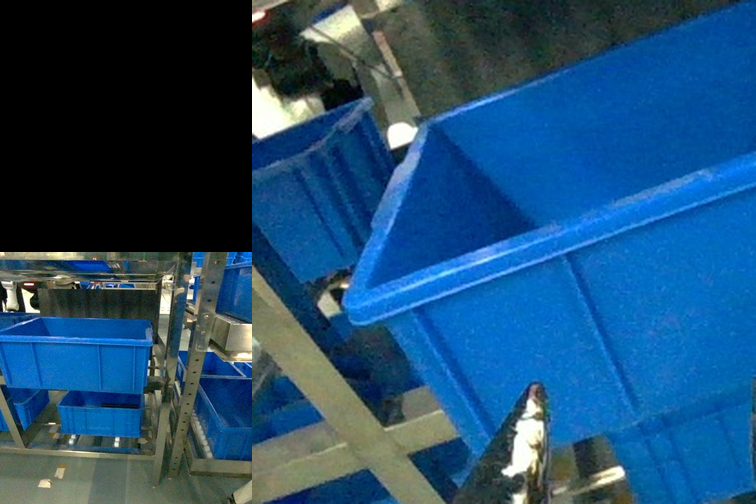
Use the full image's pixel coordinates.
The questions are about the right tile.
In the comparison between point (526, 146) and point (647, 492), the closer to the camera is point (526, 146).
The z-distance from the camera to point (389, 244) is 50 centimeters.
Straight-line distance, point (511, 135) to point (429, 362): 31 centimeters.
The z-distance from the camera to point (511, 135) is 71 centimeters.
Weighing point (317, 399) against point (429, 362) for camera distance, the nearer is point (429, 362).
